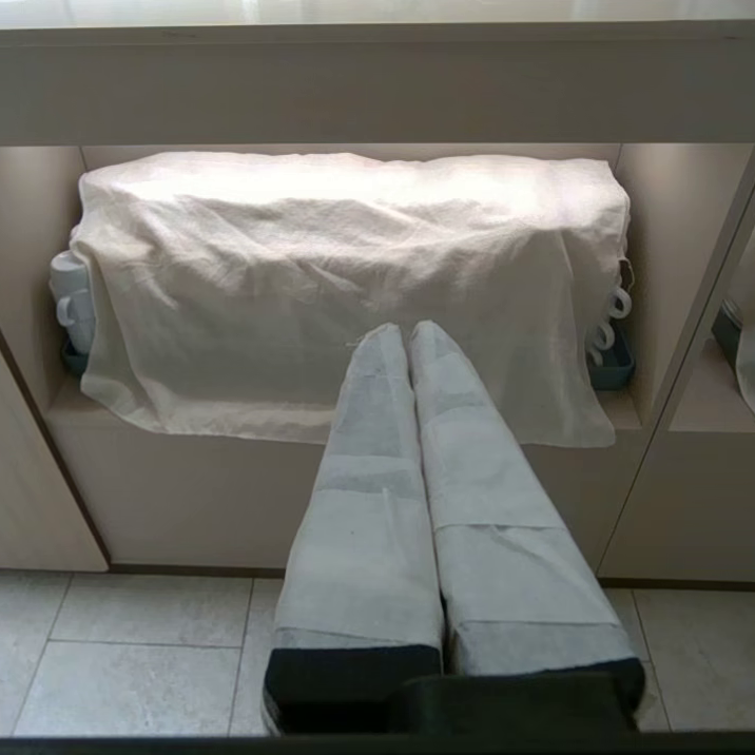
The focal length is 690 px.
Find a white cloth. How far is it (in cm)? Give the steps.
Location: (255, 252)
Opposite edges: (94, 295), (608, 301)
Size in pixels = √((608 - 94)² + (301 - 295)²) = 514 px
Physical size ≈ 67.2 cm
Distance from the camera = focal length × physical size / size in pixels = 690 × 67.2 / 514 = 90.2 cm
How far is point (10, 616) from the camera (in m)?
1.174
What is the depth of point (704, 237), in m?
0.731
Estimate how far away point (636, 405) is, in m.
0.920
